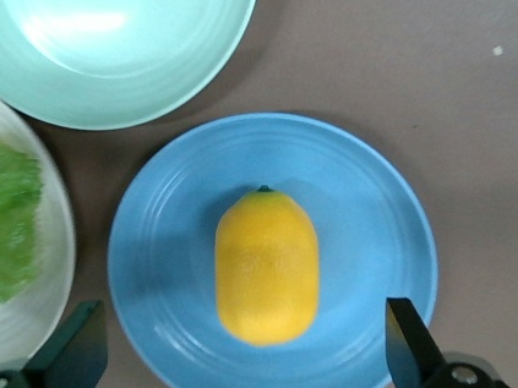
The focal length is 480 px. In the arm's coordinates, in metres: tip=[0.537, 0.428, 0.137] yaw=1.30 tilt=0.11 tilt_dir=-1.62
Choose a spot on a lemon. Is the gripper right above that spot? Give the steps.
Lemon: pixel (267, 279)
Spot straight below the gripper: (271, 229)
Error right in the image ≈ -0.002 m
Error up in the image ≈ -0.024 m
Image right, in the arm's axes = (cos(yaw), sin(yaw)) = (cos(1.30), sin(1.30)) = (0.267, 0.964)
Image up, in the arm's axes = (-sin(yaw), cos(yaw)) = (-0.964, 0.267)
Move = error right · image right + error up · image up = -0.002 · (0.267, 0.964) + (-0.024) · (-0.964, 0.267) = (0.023, -0.008) m
Target = tip + move = (0.537, 0.428) + (0.023, -0.008) = (0.560, 0.420) m
Length of the move = √(0.023² + (-0.008)²) = 0.024 m
Lined up (within 0.02 m)? 0.024 ≥ 0.02, so no
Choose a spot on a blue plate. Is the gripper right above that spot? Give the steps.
Blue plate: pixel (376, 242)
Spot straight below the gripper: (271, 229)
Error right in the image ≈ 0.058 m
Error up in the image ≈ -0.023 m
Image right, in the arm's axes = (cos(yaw), sin(yaw)) = (cos(1.30), sin(1.30)) = (0.267, 0.964)
Image up, in the arm's axes = (-sin(yaw), cos(yaw)) = (-0.964, 0.267)
Move = error right · image right + error up · image up = 0.058 · (0.267, 0.964) + (-0.023) · (-0.964, 0.267) = (0.038, 0.050) m
Target = tip + move = (0.537, 0.428) + (0.038, 0.050) = (0.575, 0.478) m
Length of the move = √(0.038² + 0.050²) = 0.063 m
Lined up (within 0.02 m)? 0.063 ≥ 0.02, so no
